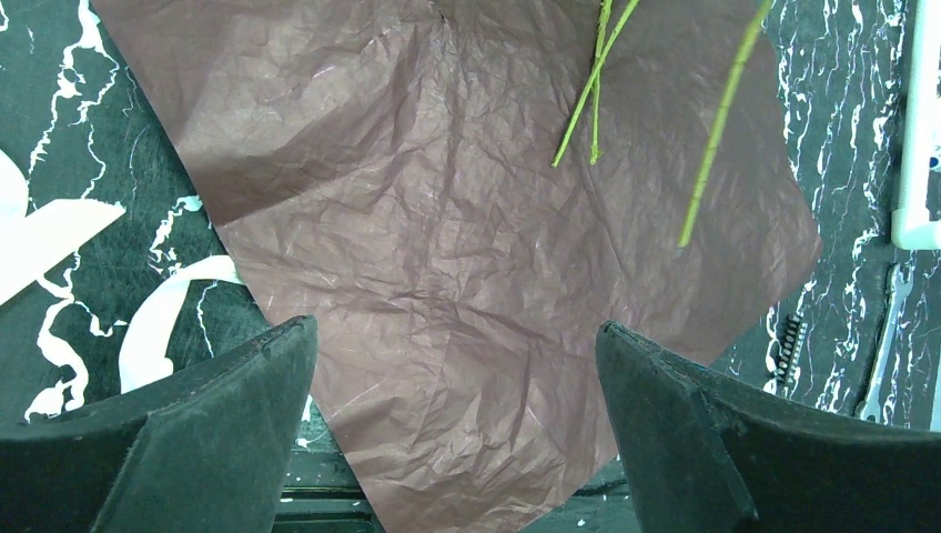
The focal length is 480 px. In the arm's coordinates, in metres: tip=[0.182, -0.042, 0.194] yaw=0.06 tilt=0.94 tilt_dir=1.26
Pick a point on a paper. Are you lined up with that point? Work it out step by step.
Paper: at (364, 116)
Spot straight below the gripper: (335, 292)
Offset right in the picture ~ 0.019 m
Offset up in the picture ~ 0.115 m
Picture right, in the arm's axes = (cos(yaw), sin(yaw)) = (cos(0.06), sin(0.06)) = (0.998, 0.060)
Picture up, in the arm's axes = (-sin(yaw), cos(yaw)) = (-0.060, 0.998)
Move = offset right * picture right + offset up * picture up = 0.019 * (0.998, 0.060) + 0.115 * (-0.060, 0.998) = (0.012, 0.116) m
New position = tip + move = (0.182, -0.042) + (0.012, 0.116) = (0.194, 0.074) m
Length of the move = sqrt(0.012**2 + 0.116**2) = 0.117 m
Lined up (within 0.02 m)? 0.117 >= 0.02, so no
